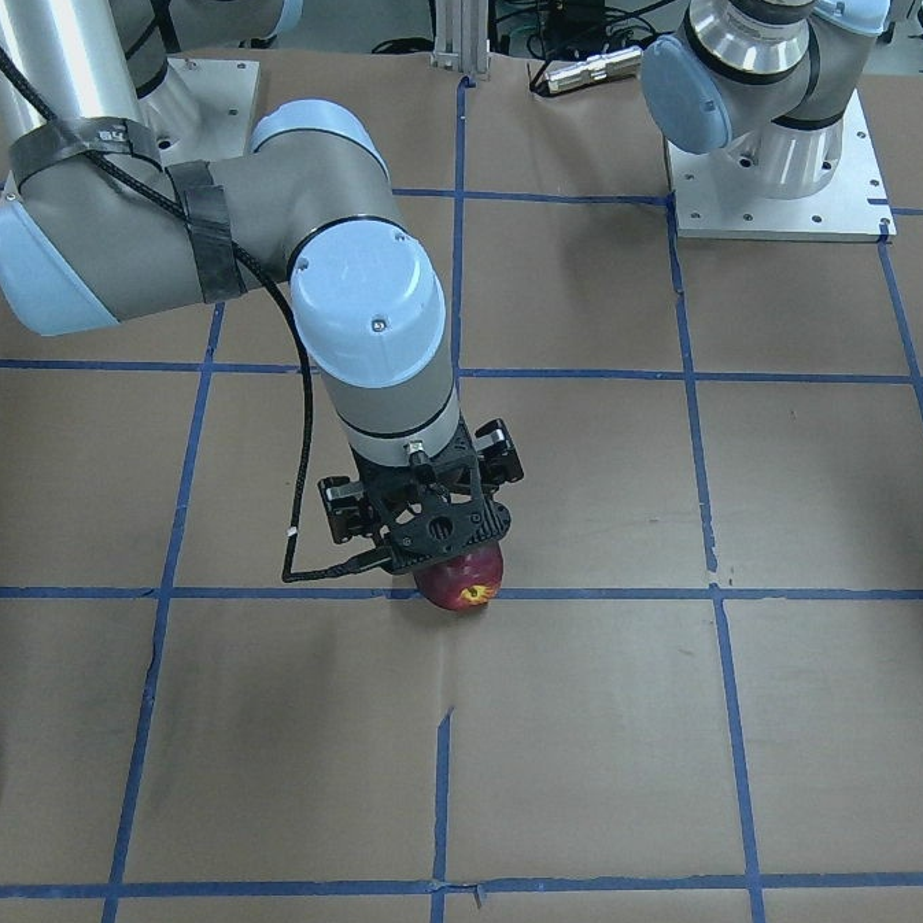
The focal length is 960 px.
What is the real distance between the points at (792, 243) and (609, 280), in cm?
22.1
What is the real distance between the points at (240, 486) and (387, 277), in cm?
47.7
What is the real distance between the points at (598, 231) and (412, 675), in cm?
54.5
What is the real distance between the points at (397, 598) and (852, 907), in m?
0.44
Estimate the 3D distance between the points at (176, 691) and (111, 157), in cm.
46.1
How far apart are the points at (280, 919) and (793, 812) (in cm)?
40.8
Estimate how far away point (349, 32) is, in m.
2.27
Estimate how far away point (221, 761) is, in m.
0.77
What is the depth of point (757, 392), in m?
0.98
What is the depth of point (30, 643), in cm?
81.1
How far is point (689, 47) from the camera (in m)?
0.88
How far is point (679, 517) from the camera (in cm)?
90.2
